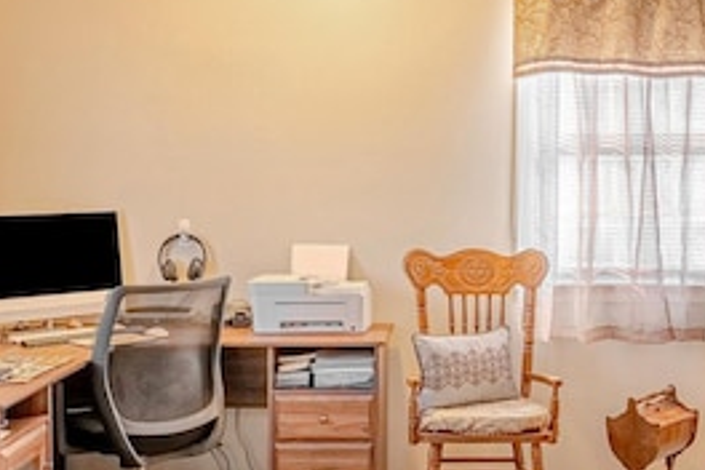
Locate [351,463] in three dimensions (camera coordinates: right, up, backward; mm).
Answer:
(0, -833, -4095)

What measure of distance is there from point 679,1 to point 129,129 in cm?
226

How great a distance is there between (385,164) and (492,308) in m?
0.73

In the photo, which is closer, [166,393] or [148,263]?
[166,393]

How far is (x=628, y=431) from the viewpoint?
415 cm

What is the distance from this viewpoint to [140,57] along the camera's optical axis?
4.60 m

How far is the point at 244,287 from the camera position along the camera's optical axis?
15.1 ft

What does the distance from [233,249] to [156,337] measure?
0.87 m

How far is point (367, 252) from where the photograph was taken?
15.0 feet

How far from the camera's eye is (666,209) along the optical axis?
4.34m

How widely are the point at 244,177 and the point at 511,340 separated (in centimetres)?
127

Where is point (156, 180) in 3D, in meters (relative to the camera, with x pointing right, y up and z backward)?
(-0.79, 0.22, -4.63)

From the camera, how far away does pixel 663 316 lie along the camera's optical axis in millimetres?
4364

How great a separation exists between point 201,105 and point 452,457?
175 centimetres

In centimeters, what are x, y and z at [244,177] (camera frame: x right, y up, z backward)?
(-43, 23, -460)

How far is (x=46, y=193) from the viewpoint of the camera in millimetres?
4655

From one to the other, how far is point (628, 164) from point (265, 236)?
1497 mm

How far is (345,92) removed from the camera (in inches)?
179

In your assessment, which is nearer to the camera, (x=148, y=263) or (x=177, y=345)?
(x=177, y=345)

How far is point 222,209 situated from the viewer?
4.61m
